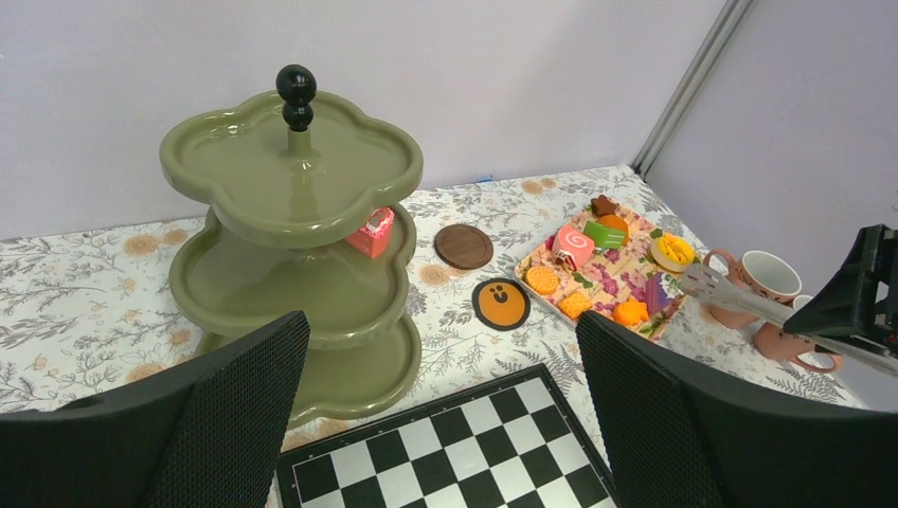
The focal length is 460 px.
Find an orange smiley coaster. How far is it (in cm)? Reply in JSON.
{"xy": [500, 301], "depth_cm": 63.3}
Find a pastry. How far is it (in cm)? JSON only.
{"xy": [540, 277], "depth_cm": 65.9}
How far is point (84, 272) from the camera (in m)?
0.546
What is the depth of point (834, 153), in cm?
66.2
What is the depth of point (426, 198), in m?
0.754
